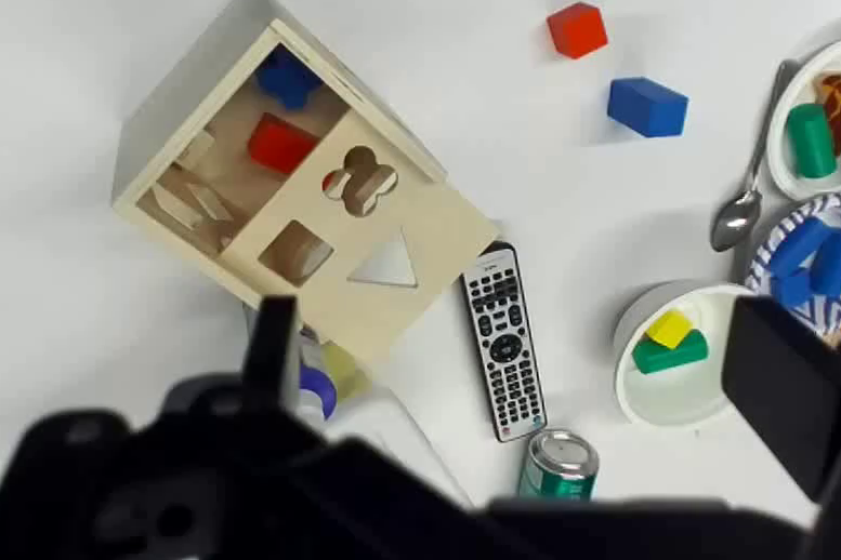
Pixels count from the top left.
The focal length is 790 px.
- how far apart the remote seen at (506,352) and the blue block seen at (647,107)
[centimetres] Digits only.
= 23.9
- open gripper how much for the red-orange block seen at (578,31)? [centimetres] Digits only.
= 3.8
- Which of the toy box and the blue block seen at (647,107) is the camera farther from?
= blue block
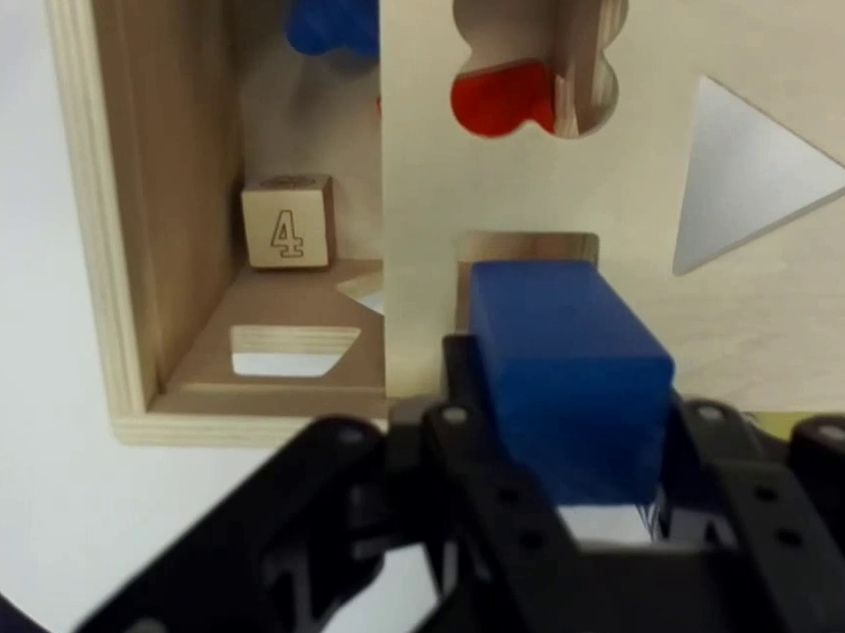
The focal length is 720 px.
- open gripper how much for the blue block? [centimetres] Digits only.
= 3.2
